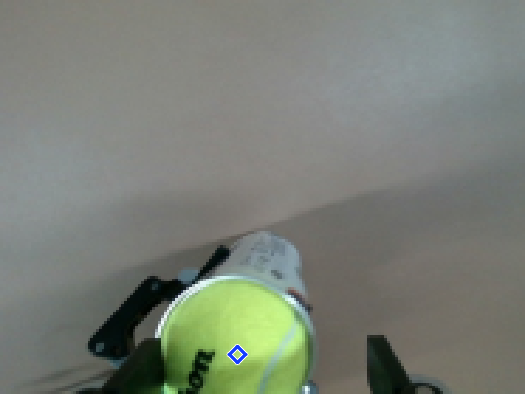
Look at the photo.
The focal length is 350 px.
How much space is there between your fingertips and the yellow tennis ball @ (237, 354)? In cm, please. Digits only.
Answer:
2.2
